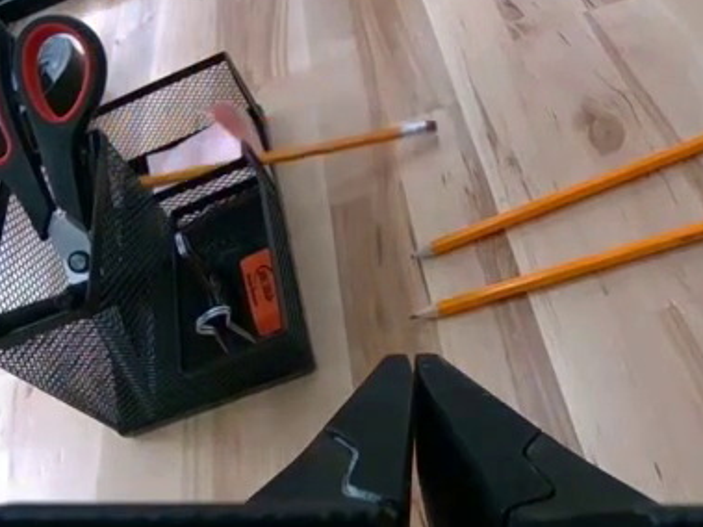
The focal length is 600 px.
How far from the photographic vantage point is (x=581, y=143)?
0.32 m

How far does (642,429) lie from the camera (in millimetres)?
228

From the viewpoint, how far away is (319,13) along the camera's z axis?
466 millimetres

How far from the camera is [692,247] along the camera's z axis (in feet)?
0.86

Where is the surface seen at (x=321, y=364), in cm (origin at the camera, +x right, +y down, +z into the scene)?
(-1.4, 4.9, 29.2)

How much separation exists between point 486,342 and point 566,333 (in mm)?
35

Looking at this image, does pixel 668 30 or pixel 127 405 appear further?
pixel 668 30

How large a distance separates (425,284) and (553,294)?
6.1 cm

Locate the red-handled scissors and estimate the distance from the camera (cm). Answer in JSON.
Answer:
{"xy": [21, 101], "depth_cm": 26.7}

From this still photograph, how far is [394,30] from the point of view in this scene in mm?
423

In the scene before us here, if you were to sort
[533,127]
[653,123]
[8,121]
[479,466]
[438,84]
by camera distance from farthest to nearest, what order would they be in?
[438,84] > [533,127] > [653,123] > [8,121] > [479,466]

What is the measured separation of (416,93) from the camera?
380 mm

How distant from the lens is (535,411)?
0.807 ft

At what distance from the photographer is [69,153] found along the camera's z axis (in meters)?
0.27

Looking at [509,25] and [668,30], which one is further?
[509,25]

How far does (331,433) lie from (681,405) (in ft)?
0.68

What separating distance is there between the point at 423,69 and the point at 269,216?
15.7cm

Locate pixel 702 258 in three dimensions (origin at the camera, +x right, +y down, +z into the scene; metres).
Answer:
(0.154, -0.002, 0.259)
